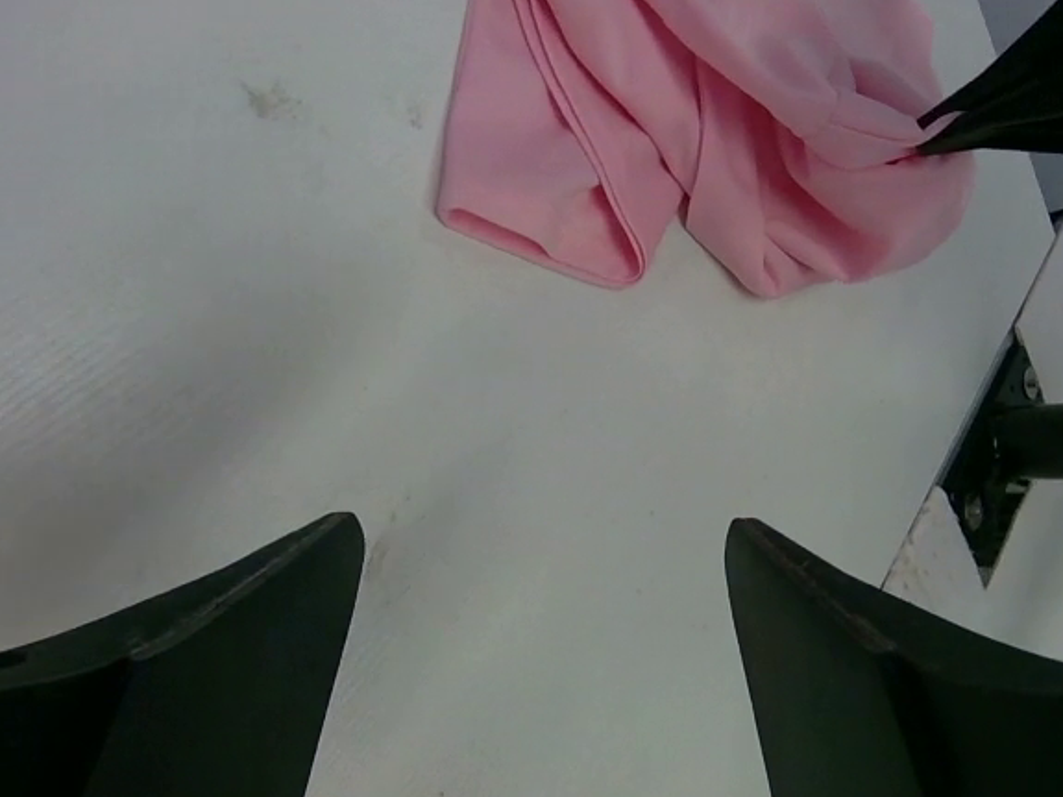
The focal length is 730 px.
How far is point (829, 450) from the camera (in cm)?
46.3
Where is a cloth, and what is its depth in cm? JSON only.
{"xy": [812, 108], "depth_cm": 31.8}
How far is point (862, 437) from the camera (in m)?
0.486
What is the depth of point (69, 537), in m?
0.216
